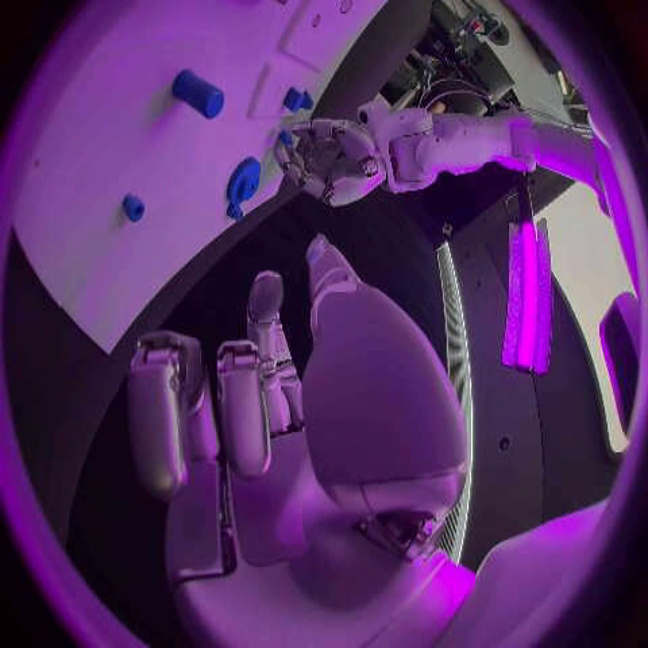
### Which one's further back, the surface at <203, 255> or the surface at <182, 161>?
The surface at <203, 255>.

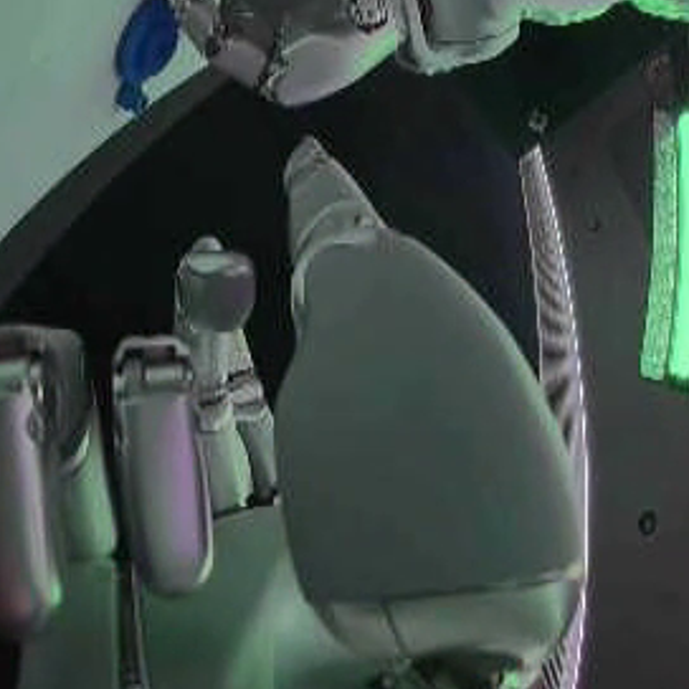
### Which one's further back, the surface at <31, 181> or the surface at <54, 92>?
The surface at <31, 181>.

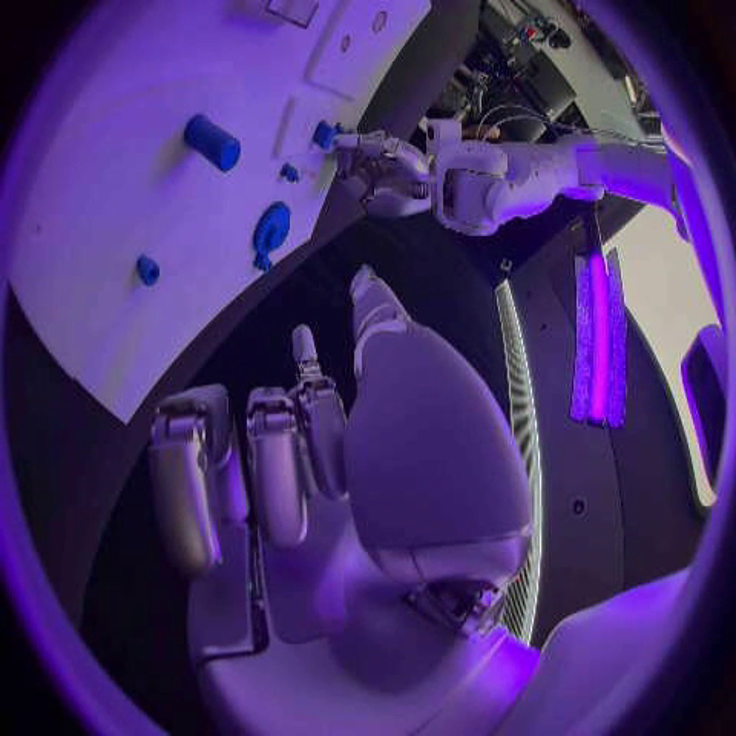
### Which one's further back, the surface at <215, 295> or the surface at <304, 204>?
The surface at <304, 204>.

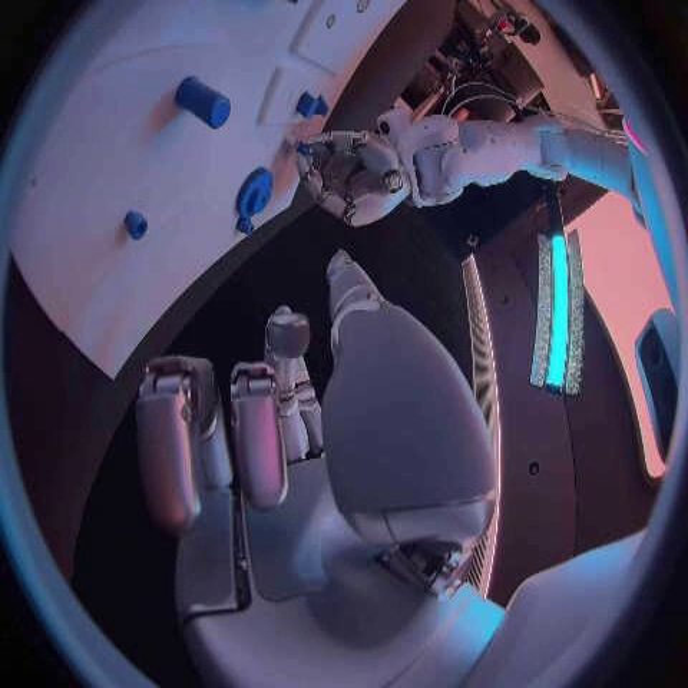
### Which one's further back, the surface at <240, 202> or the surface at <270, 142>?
The surface at <240, 202>.

